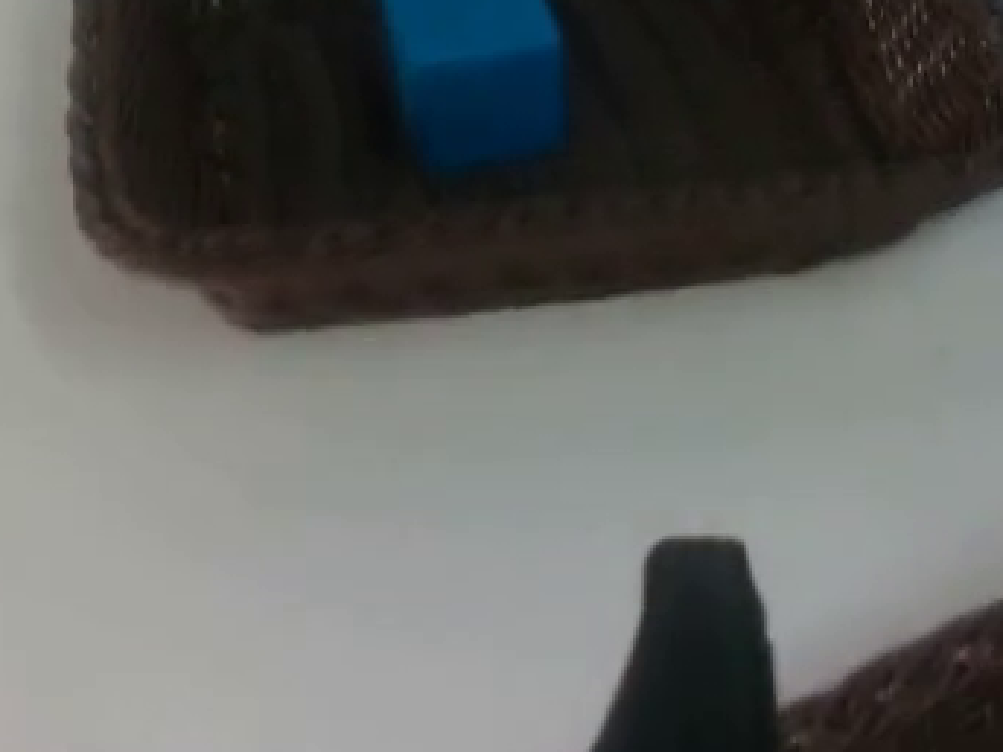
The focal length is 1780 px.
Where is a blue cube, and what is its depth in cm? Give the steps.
Pixel: (473, 56)
Endpoints: (389, 75), (561, 44)
Size in pixels = sqrt((561 - 389)**2 + (75 - 44)**2) = 175 px
Actual size ~ 5.5 cm
Distance from the camera = focal length * actual size / size in pixels = 1780 * 5.5 / 175 = 55.9 cm
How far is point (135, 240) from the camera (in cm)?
50.1
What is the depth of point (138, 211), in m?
0.51
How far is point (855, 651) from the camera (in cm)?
49.7
